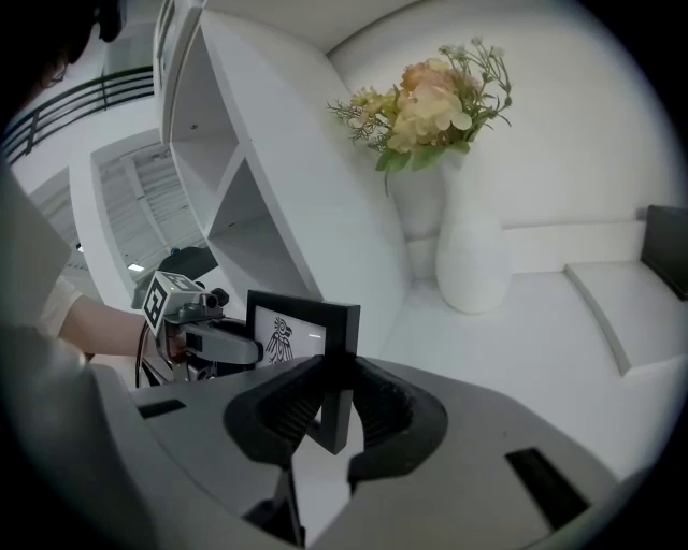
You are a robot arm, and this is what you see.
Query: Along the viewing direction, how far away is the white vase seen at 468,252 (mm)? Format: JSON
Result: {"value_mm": 155}
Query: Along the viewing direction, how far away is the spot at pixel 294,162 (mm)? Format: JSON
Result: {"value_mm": 113}
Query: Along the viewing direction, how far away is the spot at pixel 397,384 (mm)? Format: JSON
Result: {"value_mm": 67}
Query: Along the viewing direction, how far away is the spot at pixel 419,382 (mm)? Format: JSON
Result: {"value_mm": 66}
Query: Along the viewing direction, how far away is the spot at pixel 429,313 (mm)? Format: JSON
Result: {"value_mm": 221}
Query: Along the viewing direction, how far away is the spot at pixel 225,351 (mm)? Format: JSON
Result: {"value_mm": 143}
